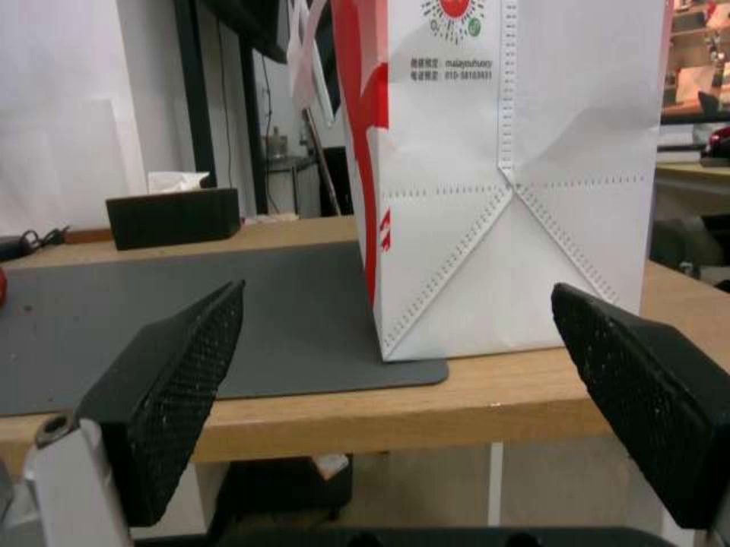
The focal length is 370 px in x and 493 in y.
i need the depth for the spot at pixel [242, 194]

It's about 135.8 centimeters away.

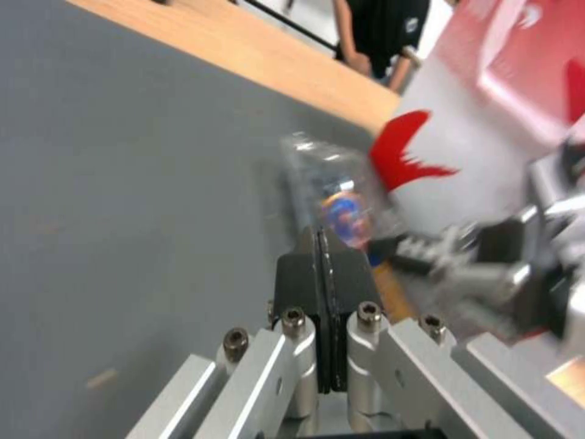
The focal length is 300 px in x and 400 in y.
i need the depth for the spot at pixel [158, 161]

It's about 23.9 centimeters away.

